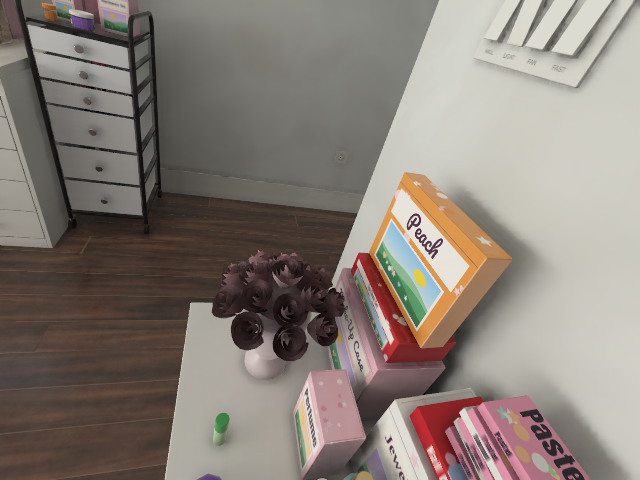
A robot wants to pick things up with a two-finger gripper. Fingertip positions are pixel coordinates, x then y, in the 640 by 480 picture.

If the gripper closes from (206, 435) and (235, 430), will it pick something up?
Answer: Yes

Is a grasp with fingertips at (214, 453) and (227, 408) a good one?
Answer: Yes

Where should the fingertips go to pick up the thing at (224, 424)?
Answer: [[207, 428], [234, 431]]

